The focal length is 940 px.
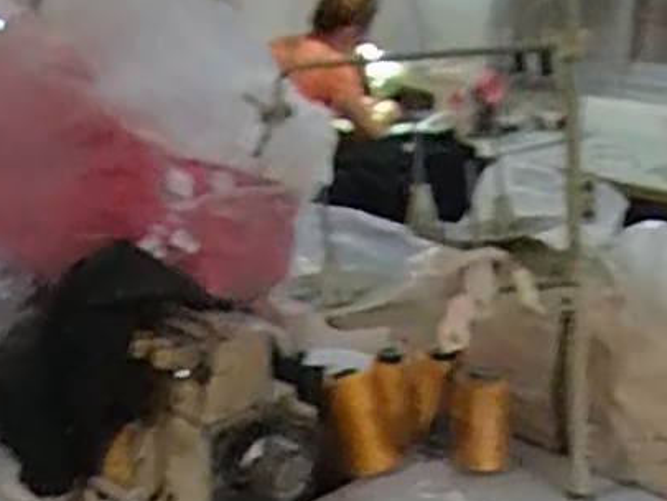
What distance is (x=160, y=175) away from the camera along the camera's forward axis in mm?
1199

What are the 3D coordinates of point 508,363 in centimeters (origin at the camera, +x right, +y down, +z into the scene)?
(19.4, 12.6, 103.5)

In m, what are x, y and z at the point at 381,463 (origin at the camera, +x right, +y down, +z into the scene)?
(0.053, 0.239, 1.039)

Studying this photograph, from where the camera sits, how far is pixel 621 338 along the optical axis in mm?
938

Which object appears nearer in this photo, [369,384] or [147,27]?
[369,384]

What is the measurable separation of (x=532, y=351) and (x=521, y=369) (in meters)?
0.039

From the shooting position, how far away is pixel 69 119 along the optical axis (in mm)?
1276

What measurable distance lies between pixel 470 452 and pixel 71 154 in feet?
2.110

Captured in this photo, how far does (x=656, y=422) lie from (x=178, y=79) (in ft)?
2.342

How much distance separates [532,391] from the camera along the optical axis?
1035 mm

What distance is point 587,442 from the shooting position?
1013 millimetres

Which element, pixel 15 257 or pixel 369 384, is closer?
pixel 369 384

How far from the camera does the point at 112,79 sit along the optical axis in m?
1.256

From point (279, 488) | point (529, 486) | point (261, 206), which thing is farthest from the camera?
point (261, 206)

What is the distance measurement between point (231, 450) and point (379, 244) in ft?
2.566

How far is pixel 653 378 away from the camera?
92.4 cm

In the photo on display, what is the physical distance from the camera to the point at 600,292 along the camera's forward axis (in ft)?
3.337

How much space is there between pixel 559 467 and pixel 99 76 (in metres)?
0.760

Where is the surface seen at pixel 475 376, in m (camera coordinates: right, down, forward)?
(0.158, 0.140, 1.036)

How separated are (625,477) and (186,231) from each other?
0.603 metres

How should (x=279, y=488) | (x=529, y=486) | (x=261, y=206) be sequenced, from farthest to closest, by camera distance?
(x=261, y=206) → (x=529, y=486) → (x=279, y=488)

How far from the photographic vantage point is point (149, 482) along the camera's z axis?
3.154 ft

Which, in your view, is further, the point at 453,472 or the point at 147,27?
the point at 147,27
